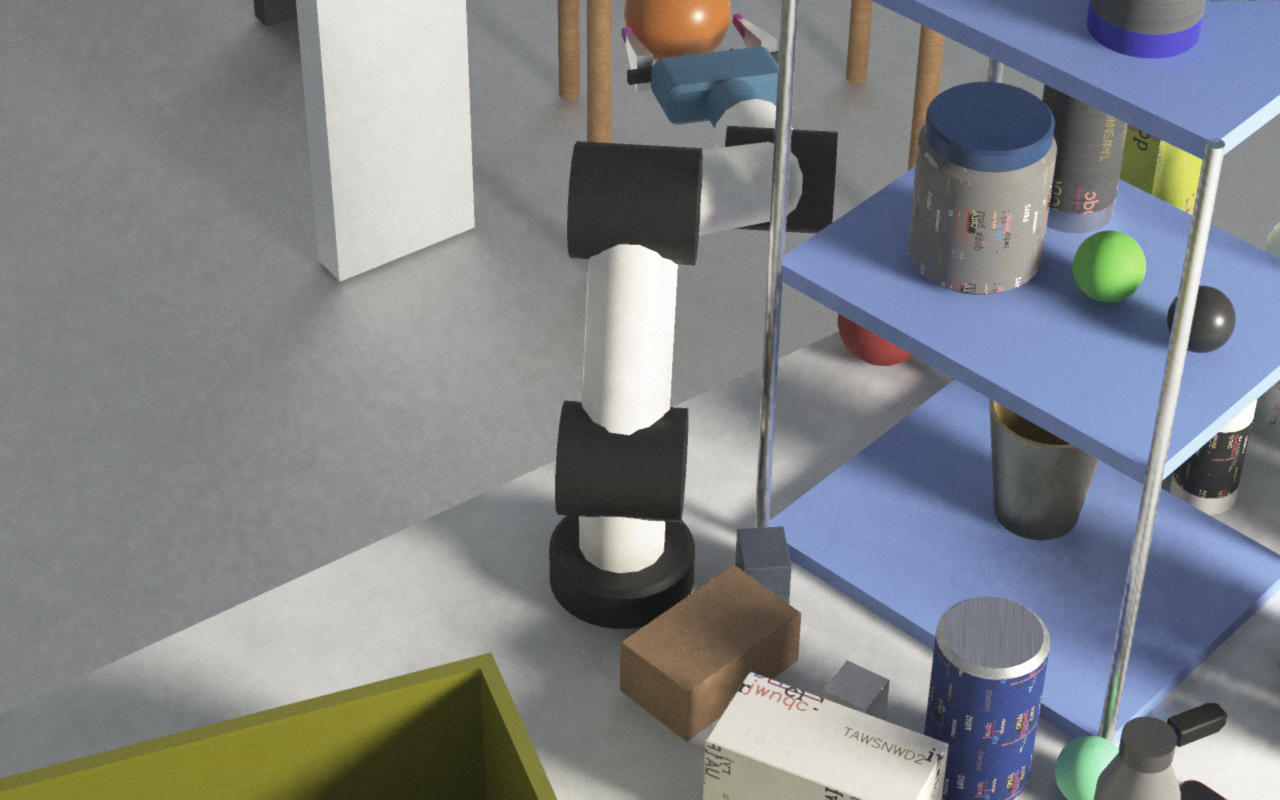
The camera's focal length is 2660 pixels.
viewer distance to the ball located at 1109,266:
1.56 metres
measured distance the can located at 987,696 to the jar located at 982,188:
0.29 metres
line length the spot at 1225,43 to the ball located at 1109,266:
0.20 metres
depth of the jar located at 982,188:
1.54 metres
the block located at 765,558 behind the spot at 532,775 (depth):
0.25 metres
